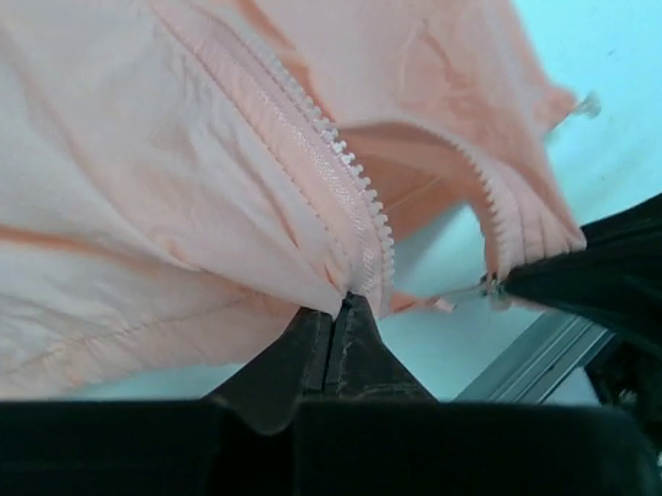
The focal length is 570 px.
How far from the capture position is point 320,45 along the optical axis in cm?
29.9

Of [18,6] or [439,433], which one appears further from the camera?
[18,6]

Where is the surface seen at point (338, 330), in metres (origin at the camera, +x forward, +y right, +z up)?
(0.113, 0.002, -0.016)

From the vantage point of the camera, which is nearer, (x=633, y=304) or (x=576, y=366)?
(x=633, y=304)

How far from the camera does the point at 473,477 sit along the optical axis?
0.102 ft

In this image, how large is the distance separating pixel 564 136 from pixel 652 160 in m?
0.104

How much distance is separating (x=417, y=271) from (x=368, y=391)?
11.08 inches

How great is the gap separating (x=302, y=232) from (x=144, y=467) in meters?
0.114

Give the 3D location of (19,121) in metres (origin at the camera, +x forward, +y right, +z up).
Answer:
(0.217, -0.117, 0.048)

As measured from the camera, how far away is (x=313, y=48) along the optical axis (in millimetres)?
296

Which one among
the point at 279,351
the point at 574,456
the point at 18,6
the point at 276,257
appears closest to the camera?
the point at 574,456

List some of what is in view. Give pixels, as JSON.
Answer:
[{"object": "zipper teeth", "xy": [348, 160]}]

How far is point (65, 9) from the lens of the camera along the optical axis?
0.741ft

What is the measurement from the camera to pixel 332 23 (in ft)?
0.996

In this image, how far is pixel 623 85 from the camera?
451 millimetres

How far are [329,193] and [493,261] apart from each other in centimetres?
7.9

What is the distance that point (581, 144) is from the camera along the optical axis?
1.403 feet

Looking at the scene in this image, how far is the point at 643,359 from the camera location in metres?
0.445
